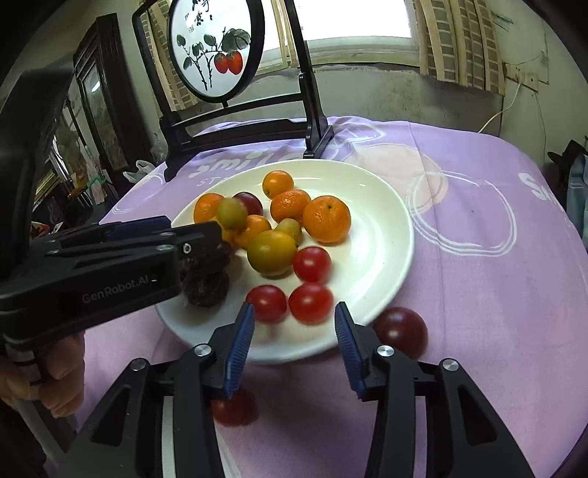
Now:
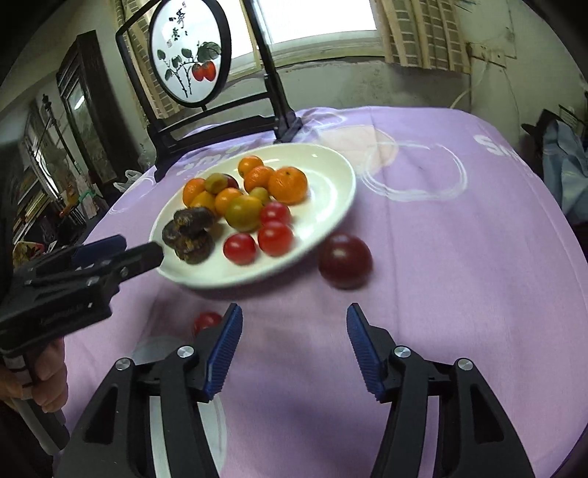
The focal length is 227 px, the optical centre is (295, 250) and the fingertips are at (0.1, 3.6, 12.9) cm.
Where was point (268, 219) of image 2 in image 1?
[304, 267]
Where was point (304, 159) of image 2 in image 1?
[346, 184]
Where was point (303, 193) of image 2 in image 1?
[345, 233]
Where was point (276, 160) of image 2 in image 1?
[309, 179]
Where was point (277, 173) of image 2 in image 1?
[316, 204]
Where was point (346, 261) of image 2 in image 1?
[401, 341]
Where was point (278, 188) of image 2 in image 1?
[316, 225]
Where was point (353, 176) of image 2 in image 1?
[409, 220]
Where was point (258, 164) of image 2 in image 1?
[289, 184]
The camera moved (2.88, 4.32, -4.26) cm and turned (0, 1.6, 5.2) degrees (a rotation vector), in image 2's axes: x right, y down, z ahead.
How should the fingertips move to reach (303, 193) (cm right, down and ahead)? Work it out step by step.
Same point in image 1: (345, 233)
Lens distortion: small
Without the rotation = (345, 233) rotated by (0, -1.6, -5.2) degrees = (337, 229)
Disparity in y = 229 - 193 = 36 px
Pixels from centre = 229 - 250 = -21 px
Depth = (focal length × move down - pixels from centre × move ahead) / disparity = (227 × 4.32 - (-21) × (-4.26)) / 36 = (980.64 - 89.46) / 36 = 891.18 / 36 = 24.8 cm
Right of the camera = (x - centre x) × depth / focal length = (303 - 295) × 24.8 / 227 = 0.9 cm
Down from the camera = (y - centre y) × depth / focal length = (193 - 250) × 24.8 / 227 = -6.2 cm
From the fingertips = (right, down, depth) - fingertips = (0.9, -6.2, 24.8) - (0.1, 3.6, 12.9) = (0.8, -9.8, 11.9) cm
Would the fingertips close on that exact spot? no
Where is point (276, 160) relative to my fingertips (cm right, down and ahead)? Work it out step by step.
Same point in image 1: (309, 179)
Lens distortion: small
Without the rotation = (309, 179) rotated by (0, -1.6, -5.2) degrees = (296, 178)
Disparity in x = 296 - 276 = 20 px
Pixels from centre = 296 - 295 = 1 px
Depth = (focal length × move right - pixels from centre × move ahead) / disparity = (227 × 2.88 - 1 × (-4.26)) / 20 = (653.76 - (-4.26)) / 20 = 658.02 / 20 = 32.9 cm
Right of the camera ≈ -2.8 cm
Down from the camera ≈ -13.7 cm
From the fingertips = (right, down, depth) - fingertips = (-2.8, -13.7, 32.9) - (0.1, 3.6, 12.9) = (-2.9, -17.3, 20.0) cm
Would the fingertips close on that exact spot? no
